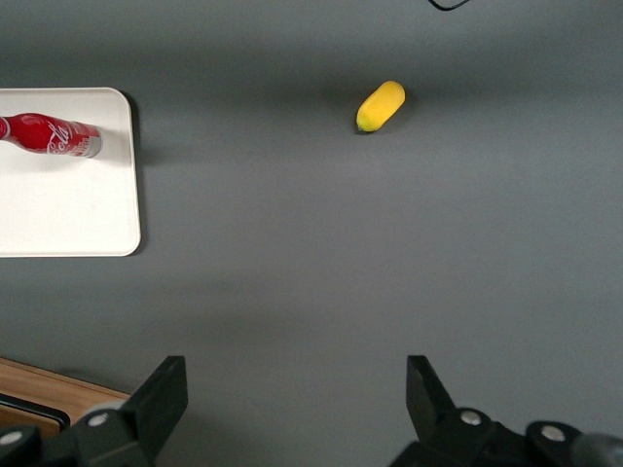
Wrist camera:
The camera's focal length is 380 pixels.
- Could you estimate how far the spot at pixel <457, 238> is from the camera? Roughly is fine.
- 0.62 m.
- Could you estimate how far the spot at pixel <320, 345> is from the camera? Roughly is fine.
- 0.65 m.
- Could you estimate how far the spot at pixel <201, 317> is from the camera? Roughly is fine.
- 0.64 m.
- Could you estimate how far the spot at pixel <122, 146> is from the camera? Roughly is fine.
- 0.60 m.
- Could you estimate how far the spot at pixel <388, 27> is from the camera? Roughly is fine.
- 0.57 m.
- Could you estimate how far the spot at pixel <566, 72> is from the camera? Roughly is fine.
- 0.58 m.
